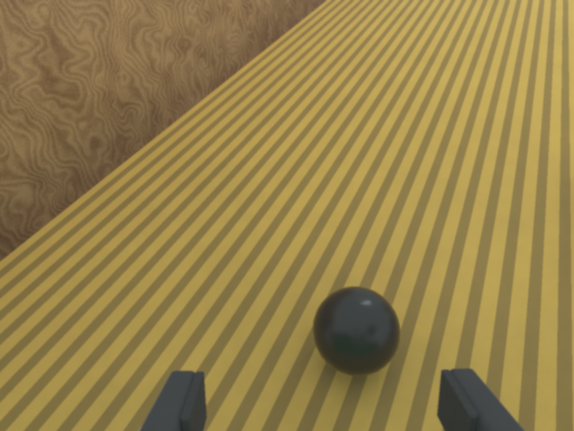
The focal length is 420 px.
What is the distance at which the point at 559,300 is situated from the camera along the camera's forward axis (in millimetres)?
245

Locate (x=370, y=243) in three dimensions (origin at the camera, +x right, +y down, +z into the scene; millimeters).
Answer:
(58, 19, 289)

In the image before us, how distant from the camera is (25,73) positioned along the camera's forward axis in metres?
0.334

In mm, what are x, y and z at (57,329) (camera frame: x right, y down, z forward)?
(-140, 69, 254)

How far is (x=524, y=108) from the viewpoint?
407mm

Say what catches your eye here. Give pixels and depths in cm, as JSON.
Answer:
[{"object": "ball", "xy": [356, 331], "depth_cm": 19.3}]

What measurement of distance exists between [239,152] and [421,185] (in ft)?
0.538

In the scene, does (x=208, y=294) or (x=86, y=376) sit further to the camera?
(x=208, y=294)

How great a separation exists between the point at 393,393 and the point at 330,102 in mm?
313

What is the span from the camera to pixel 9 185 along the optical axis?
345 mm

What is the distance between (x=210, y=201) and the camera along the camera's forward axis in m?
0.335

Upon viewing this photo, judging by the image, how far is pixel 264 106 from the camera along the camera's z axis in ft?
1.464

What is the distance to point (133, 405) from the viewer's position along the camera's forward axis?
0.709 feet

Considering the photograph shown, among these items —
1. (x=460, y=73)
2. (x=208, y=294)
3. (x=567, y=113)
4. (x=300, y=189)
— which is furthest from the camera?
(x=460, y=73)

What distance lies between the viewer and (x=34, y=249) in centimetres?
30.7

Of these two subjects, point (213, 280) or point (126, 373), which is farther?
point (213, 280)

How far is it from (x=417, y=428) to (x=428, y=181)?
194 mm

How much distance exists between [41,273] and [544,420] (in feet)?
1.025
